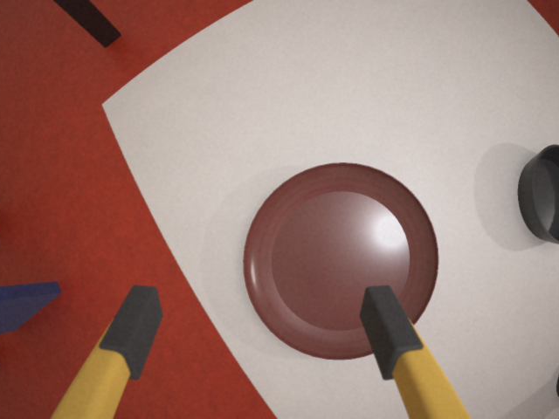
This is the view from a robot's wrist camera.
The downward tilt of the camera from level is 81 deg.
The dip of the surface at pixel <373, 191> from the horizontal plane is 26 deg.
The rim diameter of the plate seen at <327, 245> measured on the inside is 8.3 inches.
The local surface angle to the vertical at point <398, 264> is 90 deg.
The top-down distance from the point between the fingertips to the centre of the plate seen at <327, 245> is 1.9 inches.
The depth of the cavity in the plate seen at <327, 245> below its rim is 0.8 inches.
